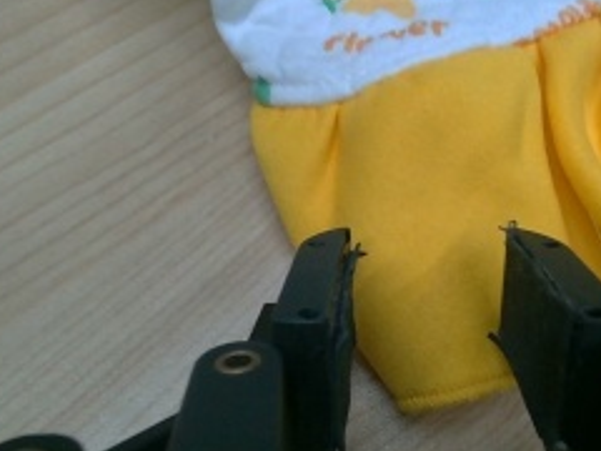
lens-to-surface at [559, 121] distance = 5 in
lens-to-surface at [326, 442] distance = 3 in
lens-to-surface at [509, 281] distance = 3 in
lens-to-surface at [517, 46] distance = 5 in
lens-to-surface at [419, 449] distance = 4 in
